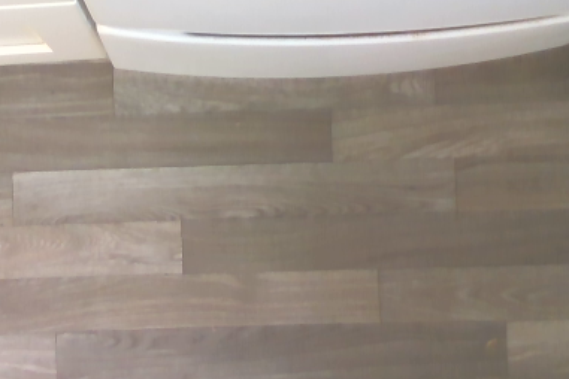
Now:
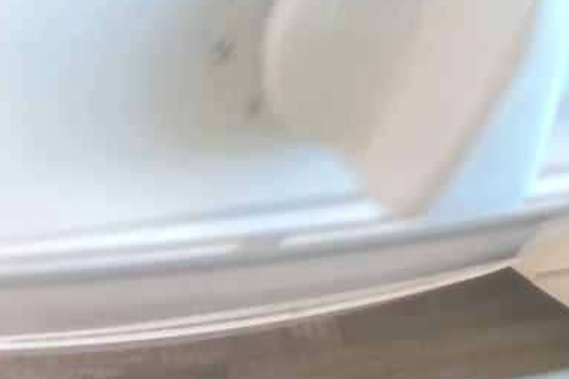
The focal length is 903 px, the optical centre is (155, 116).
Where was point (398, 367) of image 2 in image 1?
[480, 126]
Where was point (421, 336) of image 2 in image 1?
[505, 102]
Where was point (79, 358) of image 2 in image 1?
[208, 92]
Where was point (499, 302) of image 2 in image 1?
out of view
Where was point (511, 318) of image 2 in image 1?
out of view
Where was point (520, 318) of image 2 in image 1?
out of view
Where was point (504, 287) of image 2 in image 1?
out of view
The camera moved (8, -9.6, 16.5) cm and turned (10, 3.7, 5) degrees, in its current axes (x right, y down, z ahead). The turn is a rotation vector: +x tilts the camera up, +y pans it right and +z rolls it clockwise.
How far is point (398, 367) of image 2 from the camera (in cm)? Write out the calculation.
Same point in image 1: (480, 126)
Lens distortion: small
Without the rotation = (480, 126) rotated by (-10, -3.7, -5) degrees = (426, 258)
Parallax in y = 258 - 367 = -109 px
Pixels from centre = 258 - 116 = 142 px
Depth = (focal length · move down - pixels from centre · move ahead) / parallax = (903 · (-9.6) - 142 · 16.5) / (-109) = (-8668.8 - 2343) / (-109) = -11011.8 / (-109) = 101.0 cm
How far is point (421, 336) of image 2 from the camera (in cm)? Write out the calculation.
Same point in image 1: (505, 102)
Lens distortion: small
Without the rotation = (505, 102) rotated by (-10, -3.7, -5) degrees = (447, 231)
Parallax in y = 231 - 336 = -105 px
Pixels from centre = 231 - 116 = 115 px
Depth = (focal length · move down - pixels from centre · move ahead) / parallax = (903 · (-9.6) - 115 · 16.5) / (-105) = (-8668.8 - 1897.5) / (-105) = -10566.3 / (-105) = 100.6 cm
